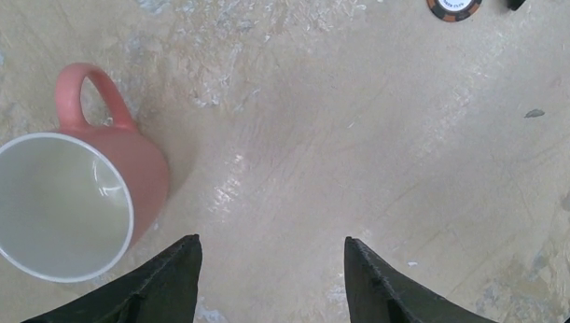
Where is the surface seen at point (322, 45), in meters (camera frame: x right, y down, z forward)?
(0.027, -0.083, 0.290)

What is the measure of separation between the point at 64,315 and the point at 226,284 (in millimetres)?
257

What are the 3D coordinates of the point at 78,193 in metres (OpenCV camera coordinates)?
(-0.154, 0.024, 0.301)

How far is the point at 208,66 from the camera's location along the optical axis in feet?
0.97

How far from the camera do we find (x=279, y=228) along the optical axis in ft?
1.04

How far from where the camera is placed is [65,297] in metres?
0.33

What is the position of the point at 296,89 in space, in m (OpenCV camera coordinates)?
(0.008, -0.053, 0.296)

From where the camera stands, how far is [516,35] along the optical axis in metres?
0.29

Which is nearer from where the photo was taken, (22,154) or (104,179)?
(22,154)

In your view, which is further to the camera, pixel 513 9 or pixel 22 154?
pixel 513 9

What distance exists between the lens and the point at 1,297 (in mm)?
331

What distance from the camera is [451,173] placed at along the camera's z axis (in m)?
0.30

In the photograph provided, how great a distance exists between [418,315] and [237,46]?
0.25m

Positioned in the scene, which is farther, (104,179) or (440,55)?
(104,179)

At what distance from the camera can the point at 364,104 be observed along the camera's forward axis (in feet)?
0.98

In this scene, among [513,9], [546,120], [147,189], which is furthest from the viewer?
[546,120]

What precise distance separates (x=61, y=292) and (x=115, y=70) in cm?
18.8

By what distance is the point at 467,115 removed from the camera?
297 mm

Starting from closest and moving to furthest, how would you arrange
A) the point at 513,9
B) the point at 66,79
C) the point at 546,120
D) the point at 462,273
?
the point at 66,79, the point at 513,9, the point at 546,120, the point at 462,273

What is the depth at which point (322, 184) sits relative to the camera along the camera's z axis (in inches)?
12.16

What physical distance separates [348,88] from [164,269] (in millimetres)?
221

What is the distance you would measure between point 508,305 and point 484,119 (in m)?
0.16

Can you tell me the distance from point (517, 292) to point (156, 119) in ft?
1.06
